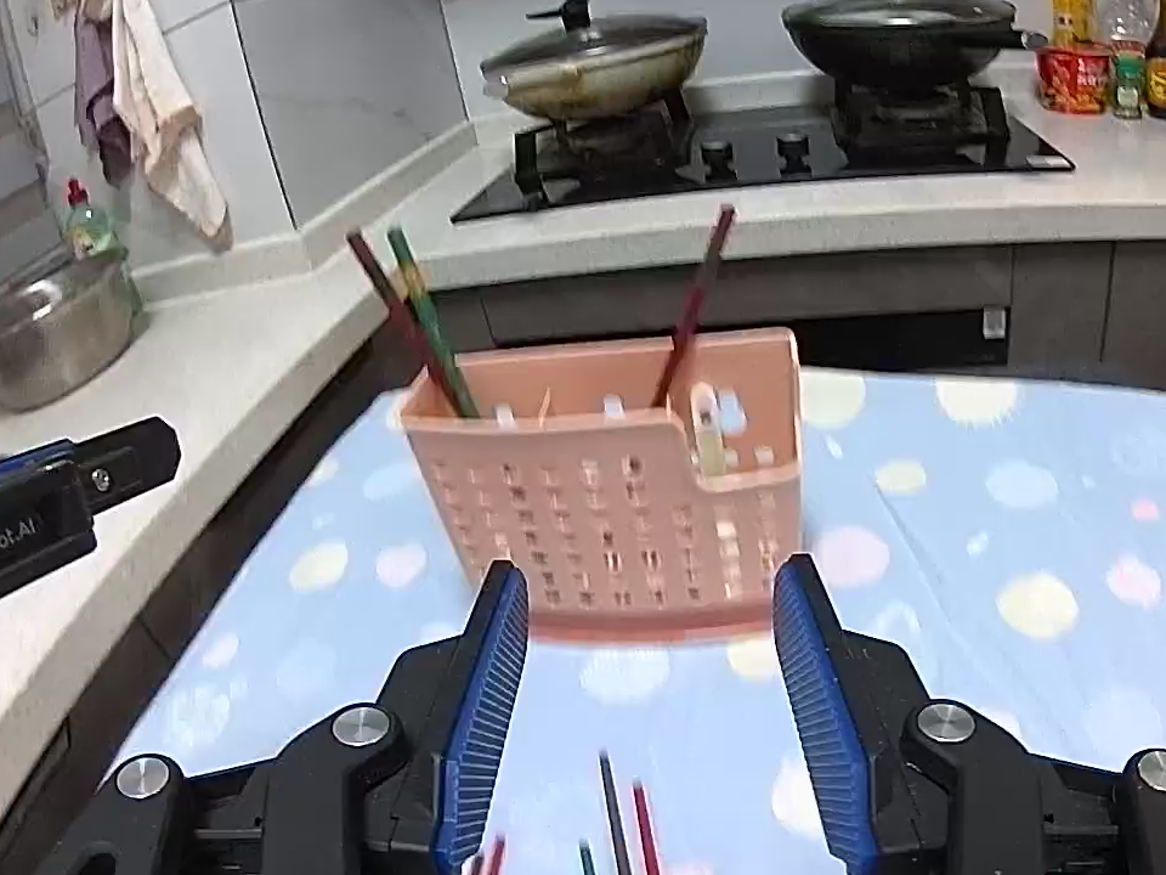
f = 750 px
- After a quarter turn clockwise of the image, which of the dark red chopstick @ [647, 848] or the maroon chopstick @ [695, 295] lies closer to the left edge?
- the dark red chopstick
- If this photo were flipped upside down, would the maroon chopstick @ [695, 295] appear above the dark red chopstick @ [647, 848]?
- no
